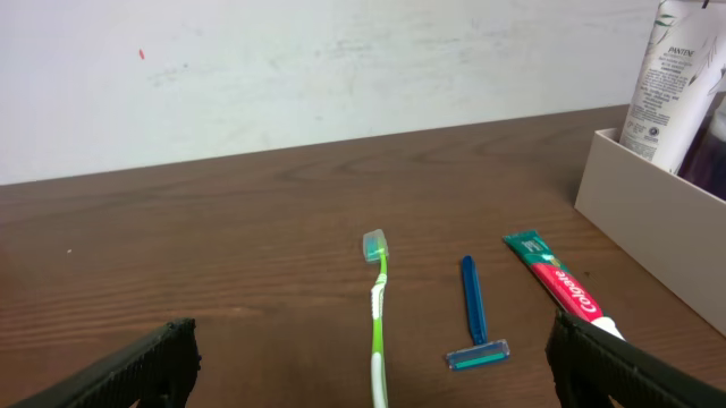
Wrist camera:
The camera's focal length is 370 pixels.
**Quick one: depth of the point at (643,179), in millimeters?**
About 308 millimeters.

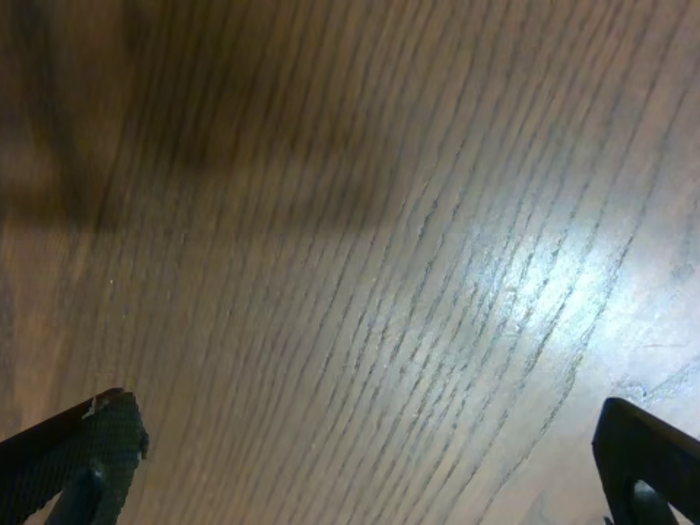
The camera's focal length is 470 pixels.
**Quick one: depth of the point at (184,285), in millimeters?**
About 141 millimeters.

